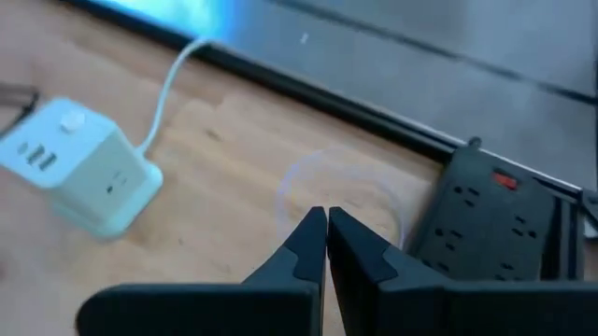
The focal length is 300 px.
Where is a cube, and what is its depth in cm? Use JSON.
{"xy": [80, 173], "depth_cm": 22.0}
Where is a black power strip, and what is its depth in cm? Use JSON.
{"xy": [494, 224], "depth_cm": 25.1}
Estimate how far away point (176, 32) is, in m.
0.409
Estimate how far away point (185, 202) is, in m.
0.297
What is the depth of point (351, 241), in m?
0.078
